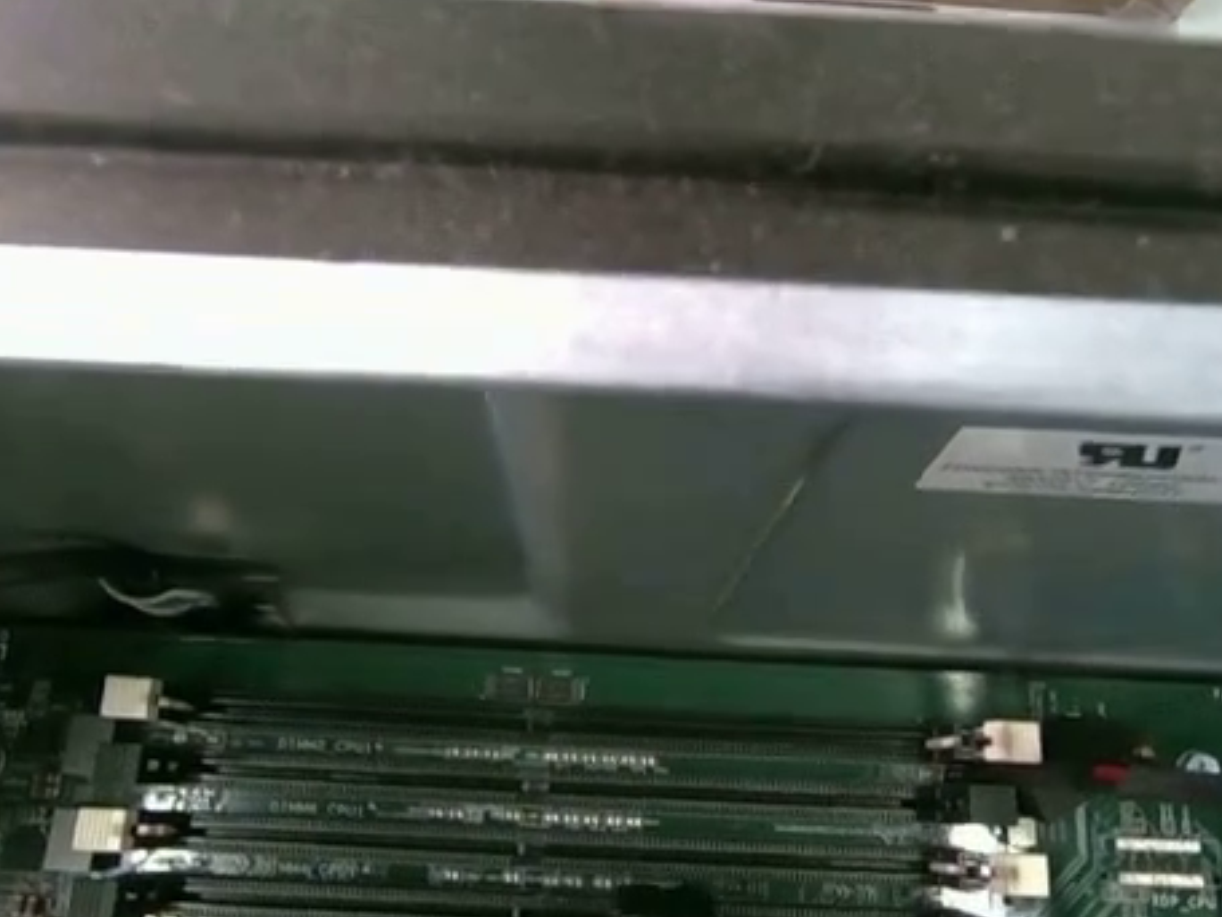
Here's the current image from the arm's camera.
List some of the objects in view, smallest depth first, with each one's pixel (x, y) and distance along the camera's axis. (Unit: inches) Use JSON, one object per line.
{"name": "black memory slot", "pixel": [732, 878], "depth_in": 7.0}
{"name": "black memory slot", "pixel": [333, 805], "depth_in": 7.1}

